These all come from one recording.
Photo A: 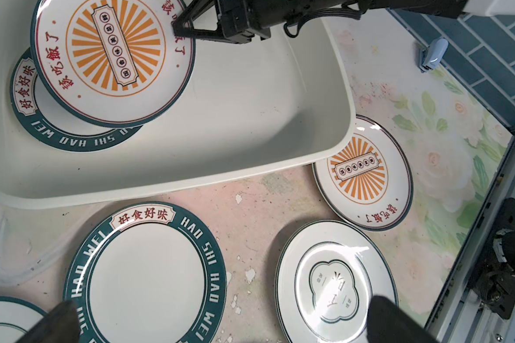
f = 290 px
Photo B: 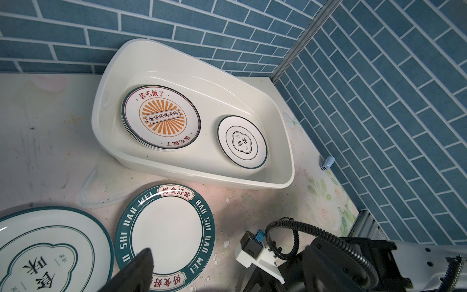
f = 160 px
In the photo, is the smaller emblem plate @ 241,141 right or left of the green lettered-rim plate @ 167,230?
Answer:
Right.
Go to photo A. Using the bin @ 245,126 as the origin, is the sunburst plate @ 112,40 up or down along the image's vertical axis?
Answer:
Up.
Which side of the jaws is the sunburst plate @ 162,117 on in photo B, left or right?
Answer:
Left.
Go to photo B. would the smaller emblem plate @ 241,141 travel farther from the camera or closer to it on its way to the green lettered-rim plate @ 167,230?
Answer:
Closer.
